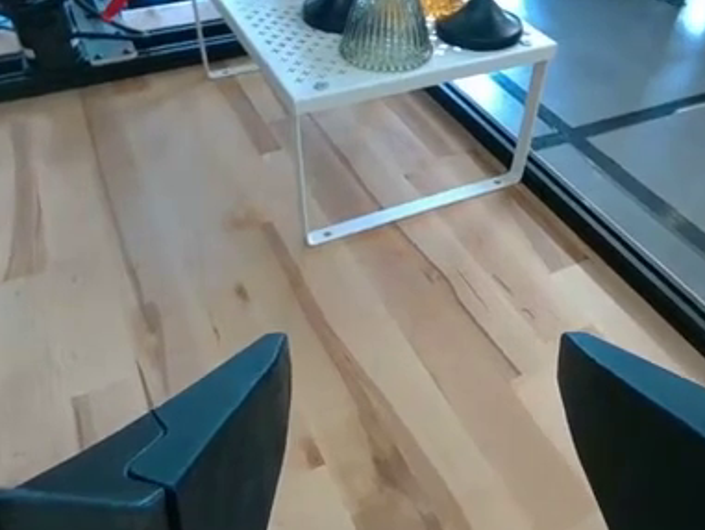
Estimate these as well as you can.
distance camera to point (574, 69) (inches) = 97.7
point (326, 102) observed depth (inches) = 15.9
point (696, 13) depth from viewpoint (inches) = 113.7
point (235, 521) distance to camera (inches) = 3.0
point (291, 58) depth from viewpoint (inches) = 17.1
point (147, 430) observed depth (inches) = 2.8
